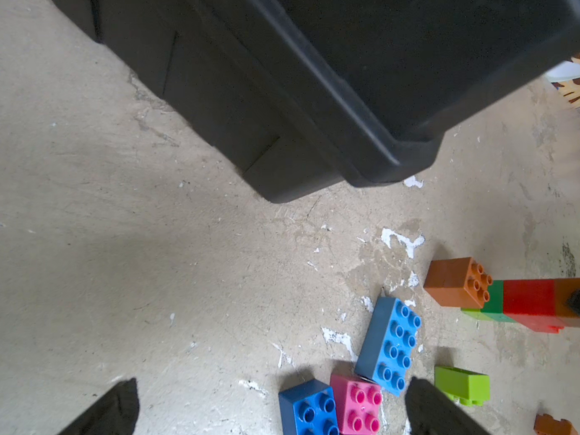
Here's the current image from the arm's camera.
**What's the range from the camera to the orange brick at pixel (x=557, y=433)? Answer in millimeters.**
That's 321 mm.

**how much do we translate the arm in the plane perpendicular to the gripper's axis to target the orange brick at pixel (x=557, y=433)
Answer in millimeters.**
Correction is 321 mm right and 244 mm down.

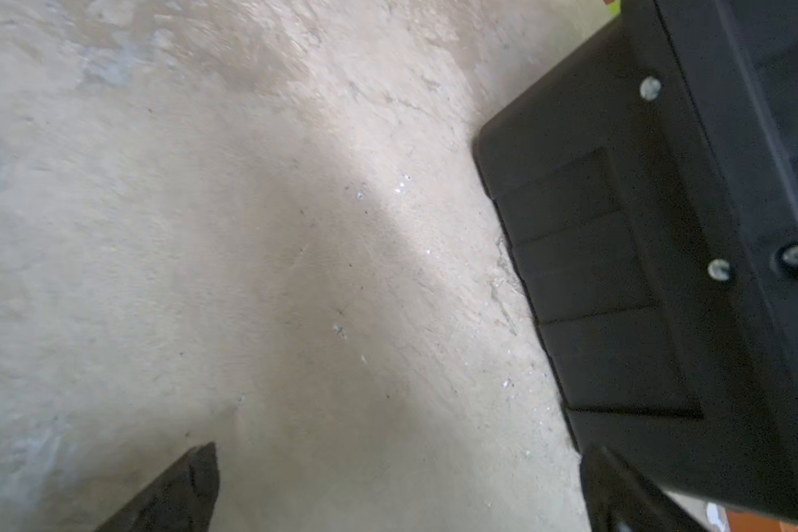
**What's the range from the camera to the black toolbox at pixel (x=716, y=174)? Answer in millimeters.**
That's 120 mm.

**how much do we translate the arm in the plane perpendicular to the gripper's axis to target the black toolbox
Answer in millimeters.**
Correction is 98 mm right and 54 mm up.

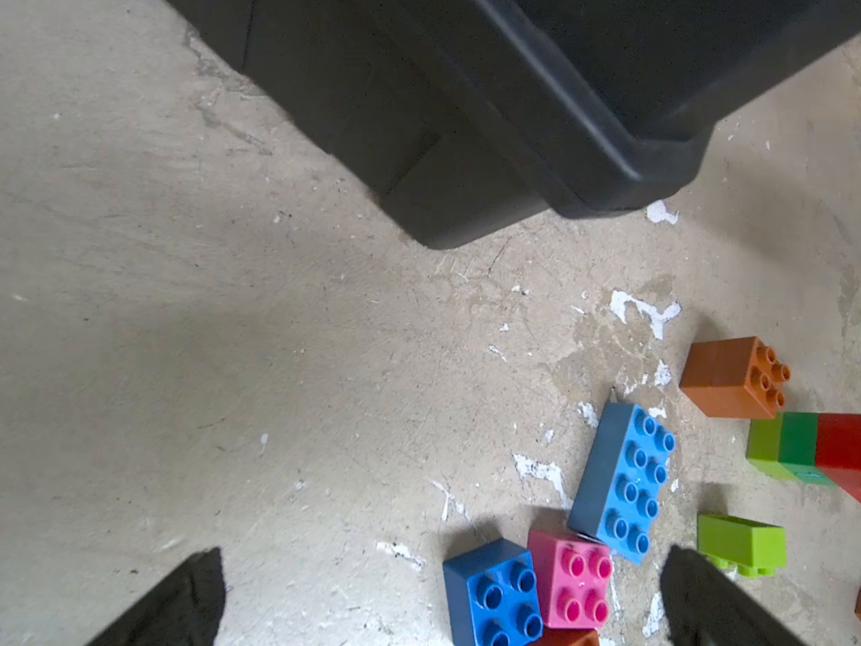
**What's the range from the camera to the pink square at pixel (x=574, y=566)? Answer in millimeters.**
That's 198 mm.

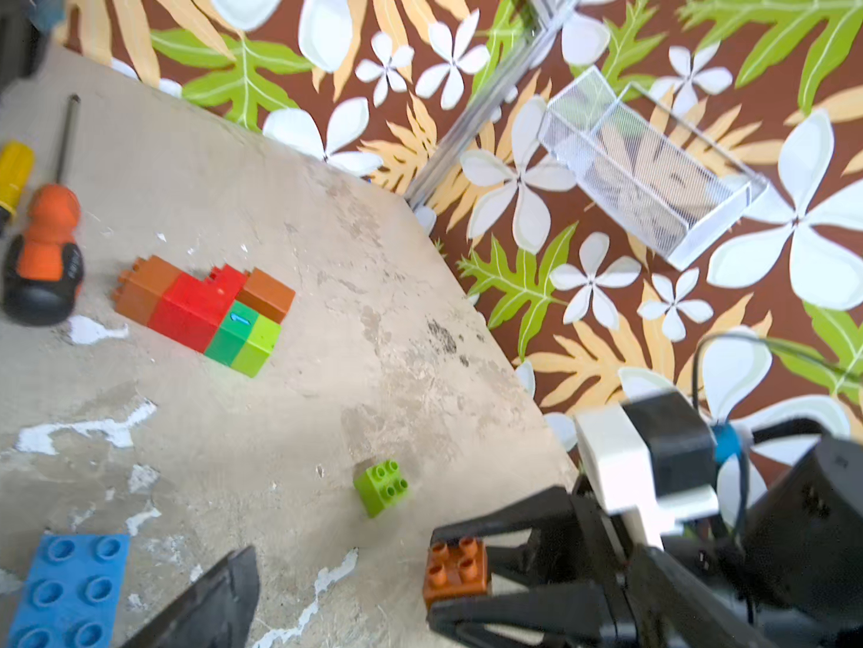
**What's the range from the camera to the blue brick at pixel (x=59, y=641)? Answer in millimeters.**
That's 160 mm.

